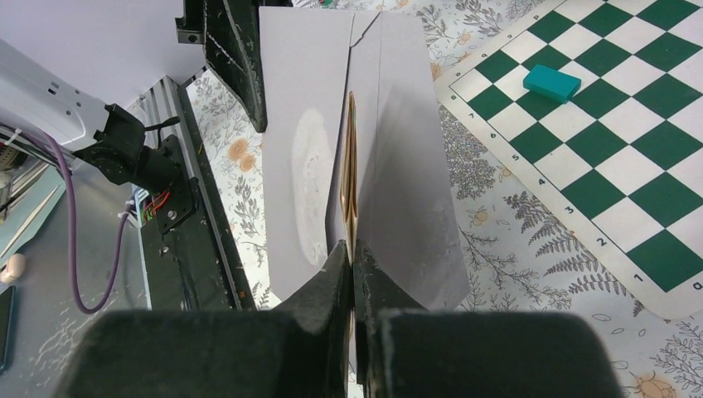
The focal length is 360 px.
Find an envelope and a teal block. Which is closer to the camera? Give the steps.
Envelope: pixel (335, 53), depth ~ 17.1 cm
Teal block: pixel (545, 80), depth ~ 37.2 cm
Comparison: 17.1 < 37.2
Closer to the camera: envelope
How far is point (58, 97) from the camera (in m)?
0.420
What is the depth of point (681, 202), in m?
0.290
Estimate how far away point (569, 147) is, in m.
0.347
